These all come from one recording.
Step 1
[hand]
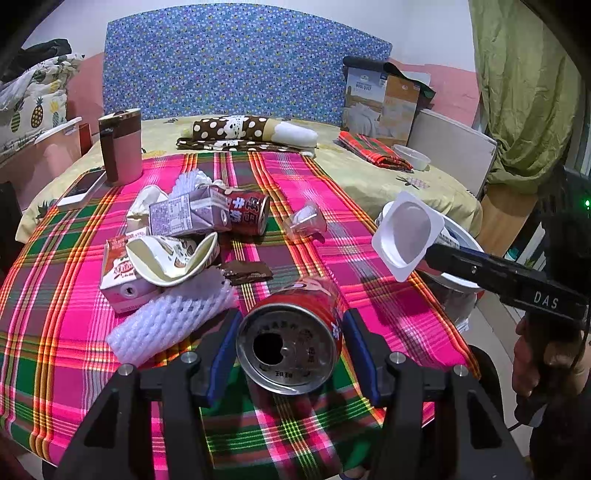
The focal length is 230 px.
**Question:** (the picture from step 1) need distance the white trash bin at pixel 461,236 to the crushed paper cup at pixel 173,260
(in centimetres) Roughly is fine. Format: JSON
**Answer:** {"value_cm": 51}

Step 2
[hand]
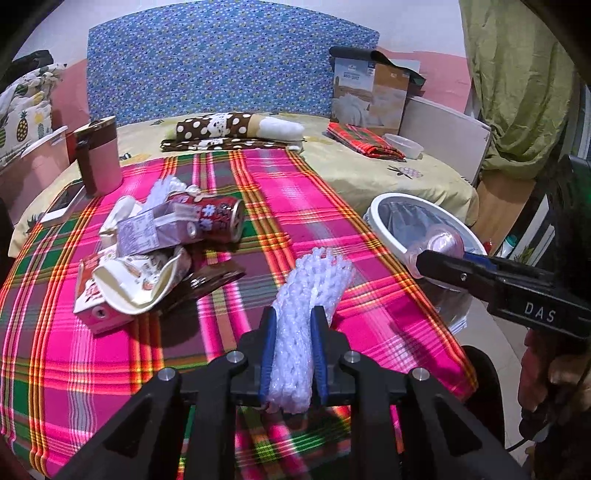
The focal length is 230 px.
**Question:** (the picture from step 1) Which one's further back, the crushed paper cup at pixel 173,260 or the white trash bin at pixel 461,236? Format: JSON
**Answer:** {"value": "white trash bin"}

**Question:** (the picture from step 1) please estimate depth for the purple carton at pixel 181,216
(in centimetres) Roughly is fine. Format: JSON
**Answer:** {"value_cm": 18}

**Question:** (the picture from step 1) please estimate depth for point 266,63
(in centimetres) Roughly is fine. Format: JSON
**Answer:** {"value_cm": 102}

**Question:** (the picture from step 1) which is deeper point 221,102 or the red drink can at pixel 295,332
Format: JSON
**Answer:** {"value": "point 221,102"}

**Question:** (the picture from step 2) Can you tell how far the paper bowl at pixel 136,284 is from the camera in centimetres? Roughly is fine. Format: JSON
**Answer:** {"value_cm": 14}

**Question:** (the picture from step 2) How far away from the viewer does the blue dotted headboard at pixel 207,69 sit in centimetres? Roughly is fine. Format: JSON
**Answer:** {"value_cm": 94}

